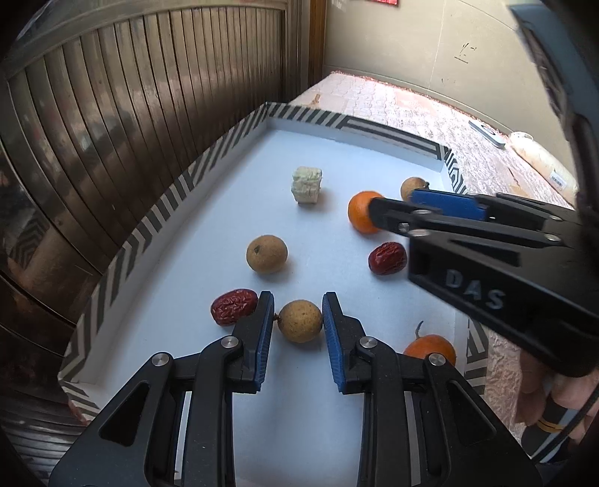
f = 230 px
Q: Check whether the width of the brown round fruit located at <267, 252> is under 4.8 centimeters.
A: Yep
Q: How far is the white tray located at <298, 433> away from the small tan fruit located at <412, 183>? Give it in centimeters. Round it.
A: About 20 centimeters
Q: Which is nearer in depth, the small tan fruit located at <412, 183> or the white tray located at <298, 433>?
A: The white tray
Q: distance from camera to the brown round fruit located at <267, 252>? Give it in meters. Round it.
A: About 0.13 meters
